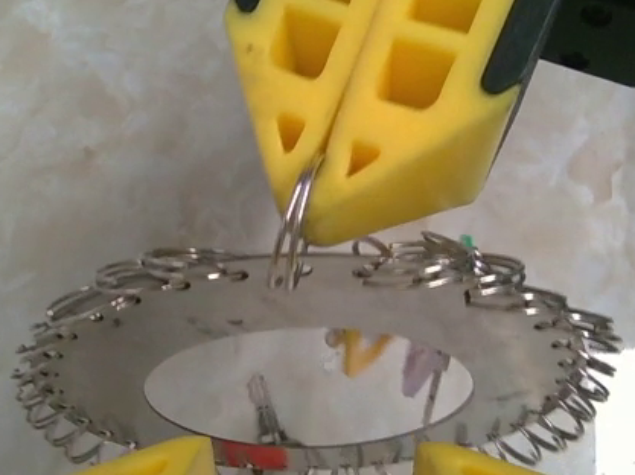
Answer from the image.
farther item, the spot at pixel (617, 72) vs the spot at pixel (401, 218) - the spot at pixel (617, 72)
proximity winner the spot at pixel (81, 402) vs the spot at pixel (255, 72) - the spot at pixel (255, 72)
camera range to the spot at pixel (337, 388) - 0.27 meters
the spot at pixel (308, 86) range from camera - 0.10 meters
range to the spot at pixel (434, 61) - 0.09 meters
